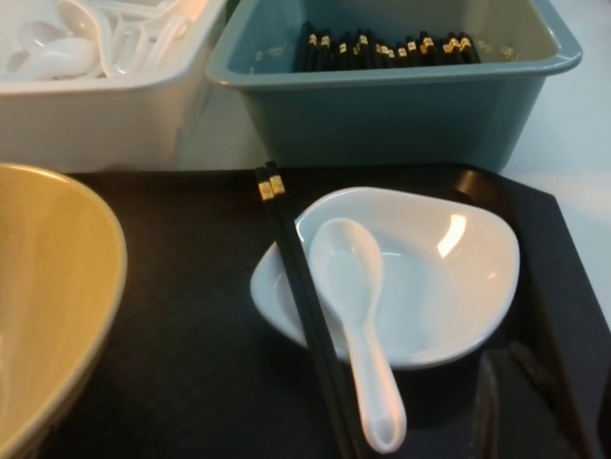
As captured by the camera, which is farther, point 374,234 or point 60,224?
point 374,234

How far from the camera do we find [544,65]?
1.058 ft

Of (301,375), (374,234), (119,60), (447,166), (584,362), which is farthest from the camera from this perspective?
(119,60)

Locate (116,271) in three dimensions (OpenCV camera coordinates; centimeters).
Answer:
(-7.5, 1.7, 23.6)

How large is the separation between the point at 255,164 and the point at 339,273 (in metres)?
0.15

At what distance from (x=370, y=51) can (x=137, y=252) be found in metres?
0.32

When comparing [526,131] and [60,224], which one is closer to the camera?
[60,224]

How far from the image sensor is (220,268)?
1.141ft

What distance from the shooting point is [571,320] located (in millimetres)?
255

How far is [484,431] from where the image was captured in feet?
0.28

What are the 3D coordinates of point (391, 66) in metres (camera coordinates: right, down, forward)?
(0.080, -0.152, 0.540)

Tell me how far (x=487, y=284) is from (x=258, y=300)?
11.4cm

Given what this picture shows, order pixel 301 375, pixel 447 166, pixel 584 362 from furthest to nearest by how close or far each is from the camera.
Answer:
pixel 447 166
pixel 301 375
pixel 584 362

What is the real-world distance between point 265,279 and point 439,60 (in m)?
0.33

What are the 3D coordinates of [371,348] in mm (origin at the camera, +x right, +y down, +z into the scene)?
(29, 52, 249)

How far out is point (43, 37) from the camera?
20.37 inches

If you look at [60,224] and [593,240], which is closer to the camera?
[60,224]

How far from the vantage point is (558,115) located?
0.45 meters

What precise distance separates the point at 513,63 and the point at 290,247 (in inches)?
6.57

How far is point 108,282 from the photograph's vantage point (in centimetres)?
24.1

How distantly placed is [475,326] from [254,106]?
0.19 m

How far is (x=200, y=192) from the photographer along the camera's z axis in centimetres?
41.3

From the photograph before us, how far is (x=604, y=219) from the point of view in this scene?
348 mm
